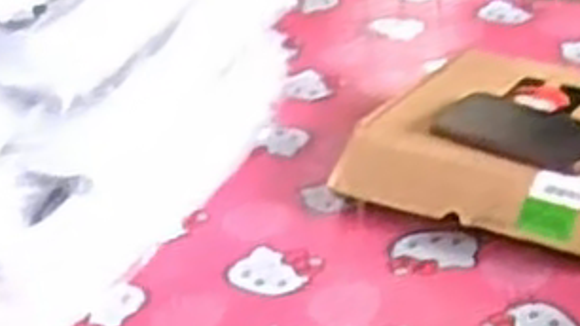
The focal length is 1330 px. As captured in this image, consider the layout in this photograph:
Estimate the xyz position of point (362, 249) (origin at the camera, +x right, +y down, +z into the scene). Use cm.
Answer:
(6.7, 7.9, 122.0)

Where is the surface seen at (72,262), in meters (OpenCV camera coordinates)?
(-0.183, 0.084, 1.152)

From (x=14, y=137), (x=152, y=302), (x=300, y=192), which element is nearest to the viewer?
(x=14, y=137)

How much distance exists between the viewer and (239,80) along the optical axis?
1.37 metres

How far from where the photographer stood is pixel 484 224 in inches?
45.45

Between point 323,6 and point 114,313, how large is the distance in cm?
81.1

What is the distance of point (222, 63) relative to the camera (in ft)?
4.31

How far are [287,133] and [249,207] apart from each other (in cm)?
13.8

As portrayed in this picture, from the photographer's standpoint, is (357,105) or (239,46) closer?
(239,46)

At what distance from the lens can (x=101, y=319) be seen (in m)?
1.17

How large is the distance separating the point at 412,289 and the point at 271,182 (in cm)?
27.2

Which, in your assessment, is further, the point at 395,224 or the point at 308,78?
the point at 308,78

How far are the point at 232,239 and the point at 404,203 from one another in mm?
175

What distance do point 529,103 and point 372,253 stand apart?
0.754 feet

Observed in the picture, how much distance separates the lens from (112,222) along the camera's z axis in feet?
3.87

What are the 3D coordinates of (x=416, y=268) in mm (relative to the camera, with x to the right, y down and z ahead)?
(112, 94, 1177)

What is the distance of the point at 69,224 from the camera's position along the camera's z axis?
113.9 cm

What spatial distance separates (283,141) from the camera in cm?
143.2

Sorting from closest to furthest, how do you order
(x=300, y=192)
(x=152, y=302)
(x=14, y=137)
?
1. (x=14, y=137)
2. (x=152, y=302)
3. (x=300, y=192)

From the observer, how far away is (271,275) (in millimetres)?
1198

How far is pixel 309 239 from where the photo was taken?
4.122ft

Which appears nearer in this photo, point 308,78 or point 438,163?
point 438,163

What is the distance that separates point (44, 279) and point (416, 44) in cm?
73.4
